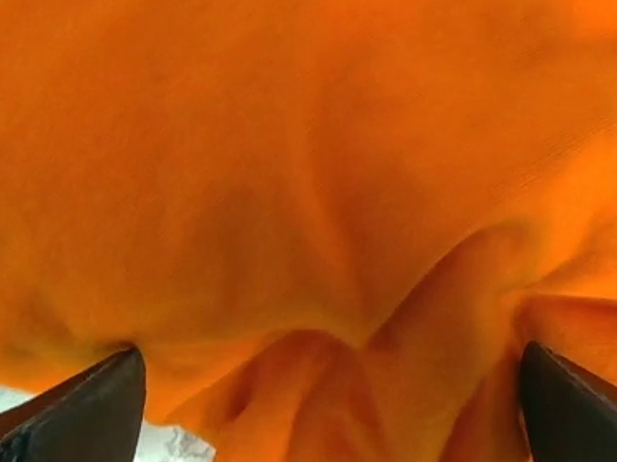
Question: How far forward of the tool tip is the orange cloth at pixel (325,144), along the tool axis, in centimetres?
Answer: 1.7

